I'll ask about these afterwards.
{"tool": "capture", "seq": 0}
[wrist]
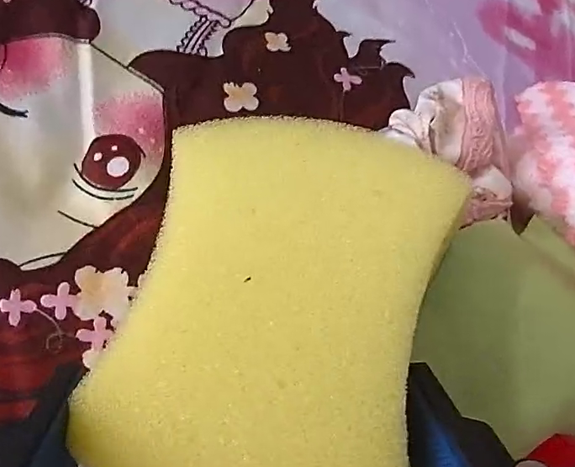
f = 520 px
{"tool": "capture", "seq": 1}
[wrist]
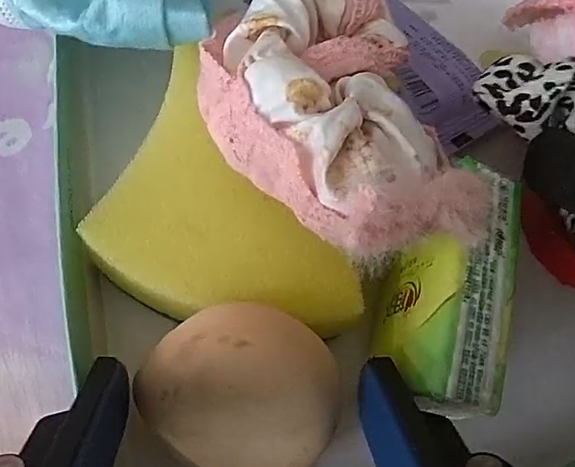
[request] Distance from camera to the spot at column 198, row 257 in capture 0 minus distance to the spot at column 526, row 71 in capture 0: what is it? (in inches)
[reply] -4.3
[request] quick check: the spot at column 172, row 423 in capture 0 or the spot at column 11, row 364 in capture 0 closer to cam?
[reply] spot at column 172, row 423 in capture 0
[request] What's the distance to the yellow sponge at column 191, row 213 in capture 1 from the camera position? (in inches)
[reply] 5.1
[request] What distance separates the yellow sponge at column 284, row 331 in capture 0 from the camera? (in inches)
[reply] 4.0
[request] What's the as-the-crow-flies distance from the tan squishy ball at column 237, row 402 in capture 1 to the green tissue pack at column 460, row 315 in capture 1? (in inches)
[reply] 2.2
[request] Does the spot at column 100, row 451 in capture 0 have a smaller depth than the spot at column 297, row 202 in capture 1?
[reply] Yes
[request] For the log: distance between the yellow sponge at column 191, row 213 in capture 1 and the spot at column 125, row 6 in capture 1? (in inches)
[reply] 2.2
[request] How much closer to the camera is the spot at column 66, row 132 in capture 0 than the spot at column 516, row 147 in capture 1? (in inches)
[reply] 1.7
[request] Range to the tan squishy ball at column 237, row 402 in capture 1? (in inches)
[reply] 4.3
